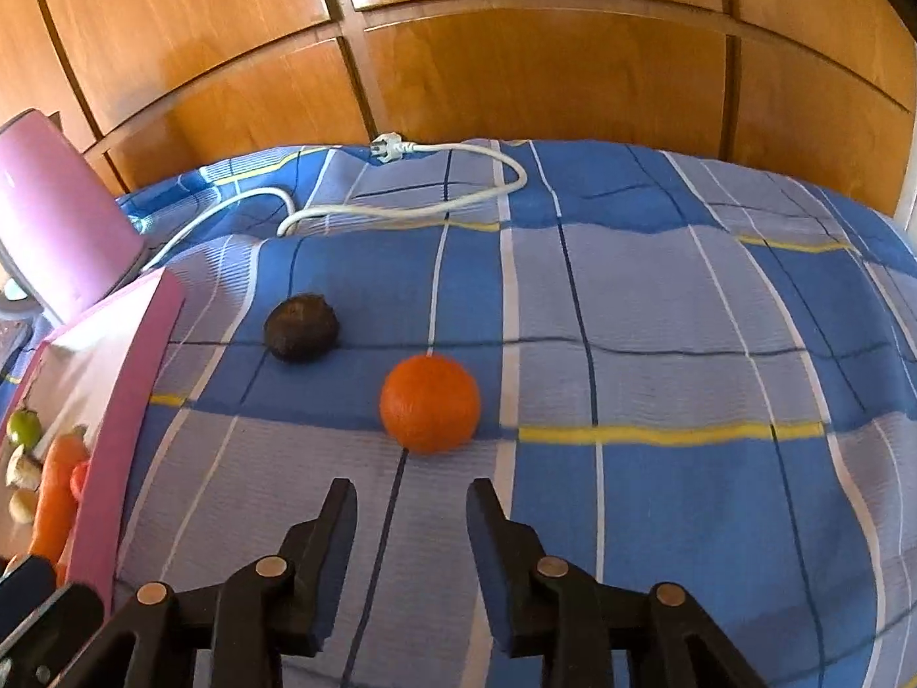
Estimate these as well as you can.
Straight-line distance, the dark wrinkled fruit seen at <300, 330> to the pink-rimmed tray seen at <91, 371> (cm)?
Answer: approx. 20.9 cm
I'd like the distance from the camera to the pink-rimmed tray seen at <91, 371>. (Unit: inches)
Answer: approx. 9.9 in
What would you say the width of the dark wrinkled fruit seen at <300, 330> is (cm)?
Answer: approx. 3.9 cm
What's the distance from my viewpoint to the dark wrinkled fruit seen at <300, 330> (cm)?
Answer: approx. 19.9 cm
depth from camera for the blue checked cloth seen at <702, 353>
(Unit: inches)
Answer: approx. 6.3 in
